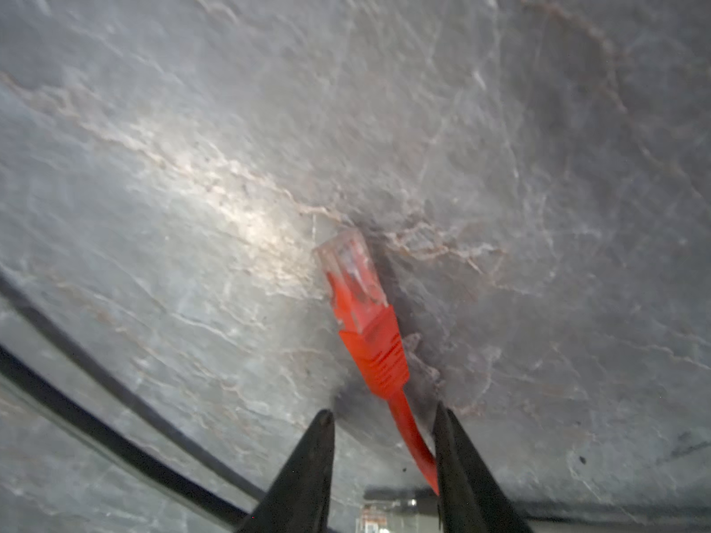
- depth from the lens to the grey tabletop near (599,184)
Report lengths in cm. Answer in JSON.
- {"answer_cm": 6.8}
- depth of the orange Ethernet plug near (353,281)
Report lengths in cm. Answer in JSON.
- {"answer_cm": 7.6}
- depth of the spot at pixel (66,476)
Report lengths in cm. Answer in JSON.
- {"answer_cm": 12.6}
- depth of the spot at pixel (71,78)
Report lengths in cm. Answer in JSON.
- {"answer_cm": 7.2}
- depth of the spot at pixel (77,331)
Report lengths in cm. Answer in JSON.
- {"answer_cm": 9.9}
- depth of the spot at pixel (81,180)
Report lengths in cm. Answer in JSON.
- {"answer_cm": 8.1}
